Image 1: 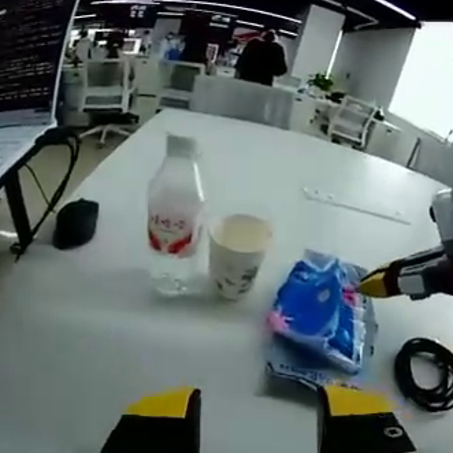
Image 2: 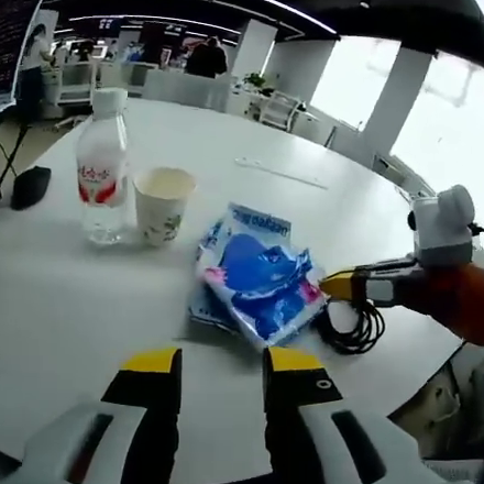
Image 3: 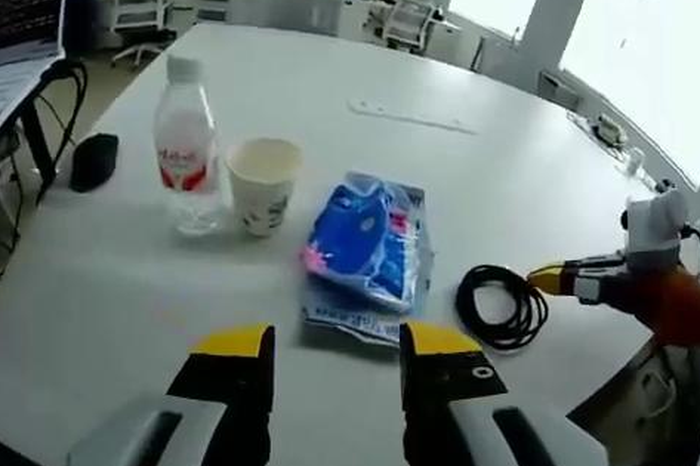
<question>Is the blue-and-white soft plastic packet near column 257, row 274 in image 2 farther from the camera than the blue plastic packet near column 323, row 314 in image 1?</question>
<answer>no</answer>
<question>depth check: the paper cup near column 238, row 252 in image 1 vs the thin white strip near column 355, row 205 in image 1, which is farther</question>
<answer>the thin white strip</answer>
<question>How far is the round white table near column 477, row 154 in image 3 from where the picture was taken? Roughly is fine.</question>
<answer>0.57m</answer>
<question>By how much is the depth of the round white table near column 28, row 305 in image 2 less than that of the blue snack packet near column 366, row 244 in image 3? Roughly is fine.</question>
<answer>0.12m</answer>
